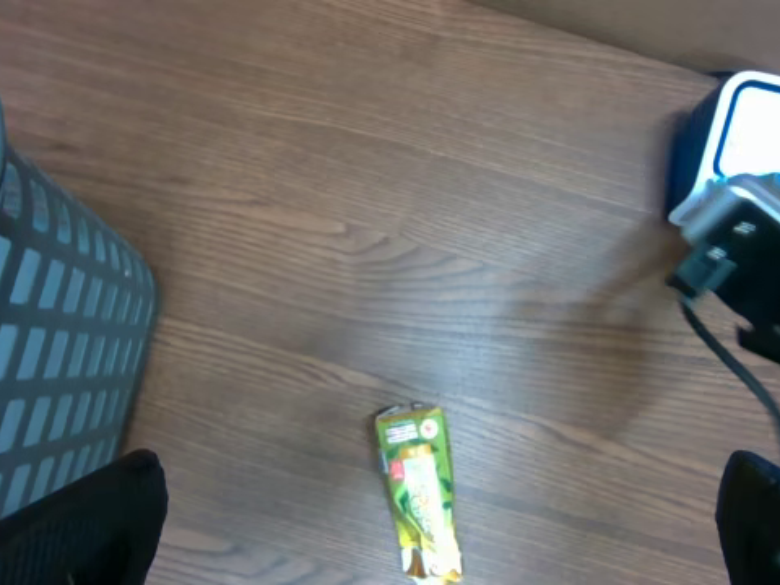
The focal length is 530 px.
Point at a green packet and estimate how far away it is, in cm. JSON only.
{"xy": [410, 423], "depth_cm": 41.7}
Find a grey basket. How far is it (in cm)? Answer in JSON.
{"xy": [31, 283], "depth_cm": 24.8}
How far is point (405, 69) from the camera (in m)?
0.505
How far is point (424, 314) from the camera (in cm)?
47.1
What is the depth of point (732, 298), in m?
0.287
